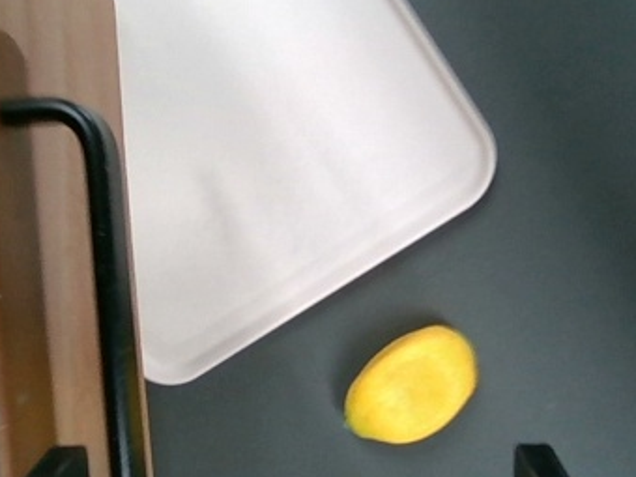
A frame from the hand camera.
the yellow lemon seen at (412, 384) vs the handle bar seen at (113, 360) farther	yellow lemon
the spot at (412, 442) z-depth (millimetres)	455
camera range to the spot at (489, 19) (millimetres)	435
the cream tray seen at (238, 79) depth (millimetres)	456
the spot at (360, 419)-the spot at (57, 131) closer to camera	spot at (57, 131)
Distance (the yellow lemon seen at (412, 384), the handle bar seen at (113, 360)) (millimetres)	255
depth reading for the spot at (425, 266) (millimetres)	448
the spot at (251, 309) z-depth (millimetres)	462
